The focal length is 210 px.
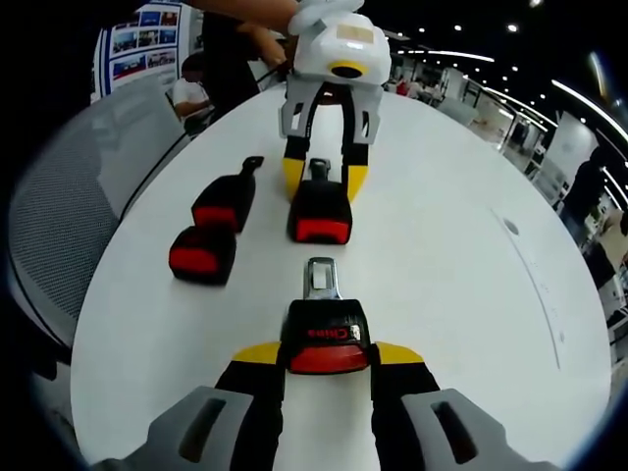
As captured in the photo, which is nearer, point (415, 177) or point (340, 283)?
point (340, 283)

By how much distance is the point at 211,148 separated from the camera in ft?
1.038

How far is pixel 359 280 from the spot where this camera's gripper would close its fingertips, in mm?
63

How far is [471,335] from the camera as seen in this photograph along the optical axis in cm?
14.2

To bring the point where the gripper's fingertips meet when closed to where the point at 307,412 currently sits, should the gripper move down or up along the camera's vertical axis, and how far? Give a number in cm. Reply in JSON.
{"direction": "down", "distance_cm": 4.8}

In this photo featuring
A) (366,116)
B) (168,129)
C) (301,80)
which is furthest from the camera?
(168,129)

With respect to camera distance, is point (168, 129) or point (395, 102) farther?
point (395, 102)

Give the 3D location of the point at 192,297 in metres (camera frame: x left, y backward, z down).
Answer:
(0.106, -0.144, 0.045)

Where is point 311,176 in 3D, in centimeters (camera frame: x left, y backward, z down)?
(1.3, -26.4, -8.8)

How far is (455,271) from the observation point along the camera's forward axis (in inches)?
7.39

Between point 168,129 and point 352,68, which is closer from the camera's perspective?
point 352,68

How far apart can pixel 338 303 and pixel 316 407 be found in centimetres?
7.4

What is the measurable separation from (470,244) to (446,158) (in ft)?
0.968

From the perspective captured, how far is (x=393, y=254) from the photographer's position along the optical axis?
0.194m

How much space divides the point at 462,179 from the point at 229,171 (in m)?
0.429

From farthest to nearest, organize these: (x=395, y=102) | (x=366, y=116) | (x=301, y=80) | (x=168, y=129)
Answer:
1. (x=395, y=102)
2. (x=168, y=129)
3. (x=366, y=116)
4. (x=301, y=80)

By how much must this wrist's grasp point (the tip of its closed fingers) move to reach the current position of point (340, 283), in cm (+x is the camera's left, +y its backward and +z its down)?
(-1.2, -4.4, -2.9)

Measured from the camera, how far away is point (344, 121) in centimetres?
18.7

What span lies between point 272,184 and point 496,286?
0.997ft

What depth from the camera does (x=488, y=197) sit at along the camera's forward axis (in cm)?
31.5

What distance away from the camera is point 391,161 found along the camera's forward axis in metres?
0.330

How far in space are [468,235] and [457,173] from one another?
0.210m

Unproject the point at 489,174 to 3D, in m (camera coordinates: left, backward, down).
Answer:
(-0.466, -0.414, -0.192)

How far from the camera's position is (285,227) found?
20.4 centimetres

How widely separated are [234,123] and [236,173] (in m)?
0.267

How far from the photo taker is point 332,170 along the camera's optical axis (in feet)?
0.932

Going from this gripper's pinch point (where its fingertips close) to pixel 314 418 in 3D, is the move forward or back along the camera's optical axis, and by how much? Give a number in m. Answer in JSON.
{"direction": "back", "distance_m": 0.026}
